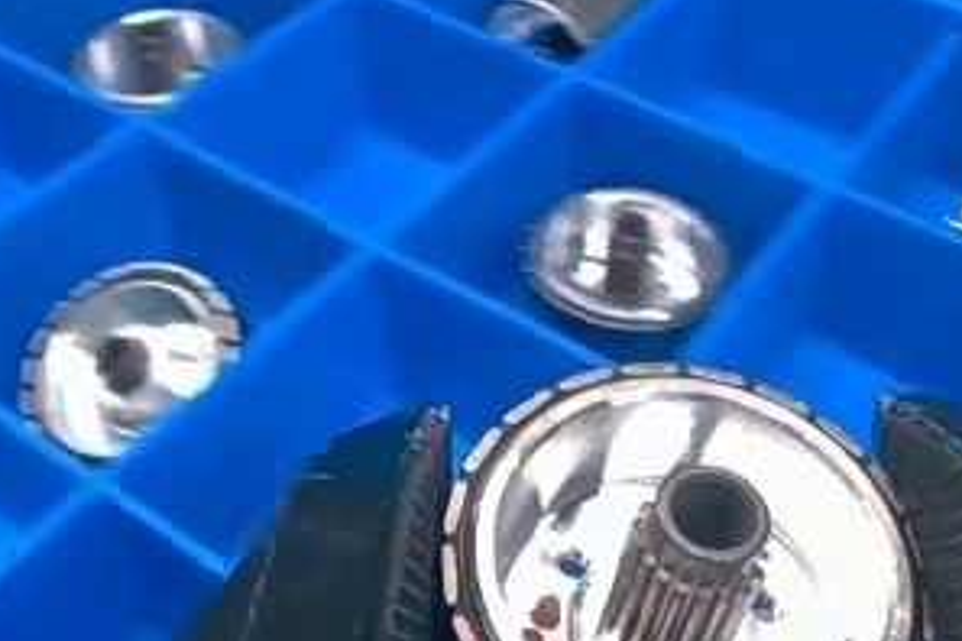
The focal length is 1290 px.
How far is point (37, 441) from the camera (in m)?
0.175
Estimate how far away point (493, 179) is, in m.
0.219
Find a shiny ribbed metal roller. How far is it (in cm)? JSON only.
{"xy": [681, 587], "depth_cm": 8.2}
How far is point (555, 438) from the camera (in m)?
0.094
